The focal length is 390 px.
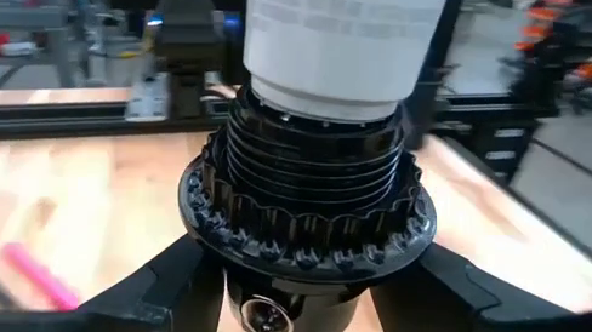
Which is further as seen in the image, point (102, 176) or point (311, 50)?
point (102, 176)

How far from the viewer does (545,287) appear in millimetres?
341

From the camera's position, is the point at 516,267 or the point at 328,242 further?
the point at 516,267

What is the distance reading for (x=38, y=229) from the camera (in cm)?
32.8

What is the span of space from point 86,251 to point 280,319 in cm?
29.4

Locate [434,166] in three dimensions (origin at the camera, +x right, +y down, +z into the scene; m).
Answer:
(0.167, 0.001, 0.489)

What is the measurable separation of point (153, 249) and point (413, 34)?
314 mm

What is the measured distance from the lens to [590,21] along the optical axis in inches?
24.98

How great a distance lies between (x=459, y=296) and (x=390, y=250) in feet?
0.04

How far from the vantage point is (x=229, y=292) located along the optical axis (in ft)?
0.28

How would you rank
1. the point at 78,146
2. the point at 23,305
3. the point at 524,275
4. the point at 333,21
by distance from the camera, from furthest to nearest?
the point at 78,146 → the point at 524,275 → the point at 23,305 → the point at 333,21

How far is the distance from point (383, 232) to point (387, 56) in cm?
3.2

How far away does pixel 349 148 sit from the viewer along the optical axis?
0.228 feet

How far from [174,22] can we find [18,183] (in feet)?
0.82

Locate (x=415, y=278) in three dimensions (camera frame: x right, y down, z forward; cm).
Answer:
(2.3, 2.2, 7.8)

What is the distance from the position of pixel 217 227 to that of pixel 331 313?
3.1 centimetres

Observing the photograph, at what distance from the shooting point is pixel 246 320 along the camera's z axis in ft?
0.28

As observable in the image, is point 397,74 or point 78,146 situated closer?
point 397,74

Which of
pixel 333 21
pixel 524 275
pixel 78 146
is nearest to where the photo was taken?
pixel 333 21

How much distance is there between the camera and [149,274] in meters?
0.07

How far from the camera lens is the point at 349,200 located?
0.07 m

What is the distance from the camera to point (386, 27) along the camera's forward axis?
0.06 m

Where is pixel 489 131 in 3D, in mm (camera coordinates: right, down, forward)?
(315, -57, 666)
